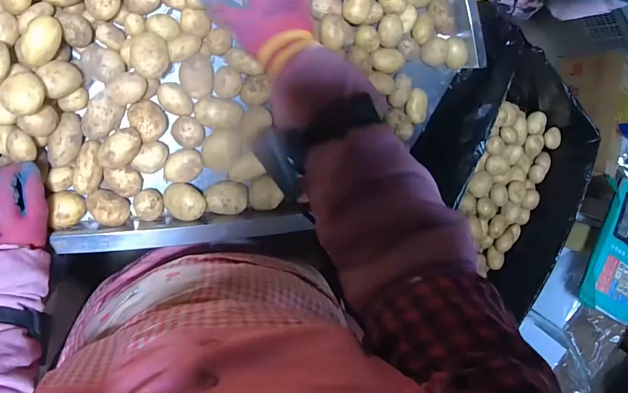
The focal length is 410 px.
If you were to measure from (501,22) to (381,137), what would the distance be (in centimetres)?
44.1

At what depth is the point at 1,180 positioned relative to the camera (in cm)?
33.7

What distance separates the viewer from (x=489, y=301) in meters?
0.262

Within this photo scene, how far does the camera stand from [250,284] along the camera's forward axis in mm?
408

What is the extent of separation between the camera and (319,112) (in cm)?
35.7

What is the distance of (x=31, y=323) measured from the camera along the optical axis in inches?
13.38

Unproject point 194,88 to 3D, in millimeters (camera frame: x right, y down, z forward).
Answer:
(-141, -130, 460)

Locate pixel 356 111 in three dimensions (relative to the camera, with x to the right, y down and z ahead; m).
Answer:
(0.040, -0.074, 0.362)

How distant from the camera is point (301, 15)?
382mm

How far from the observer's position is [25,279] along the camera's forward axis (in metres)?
0.337

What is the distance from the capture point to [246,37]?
1.226 feet

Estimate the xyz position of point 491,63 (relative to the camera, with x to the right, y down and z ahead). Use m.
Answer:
(0.305, -0.200, 0.599)

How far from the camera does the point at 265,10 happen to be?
0.362 metres
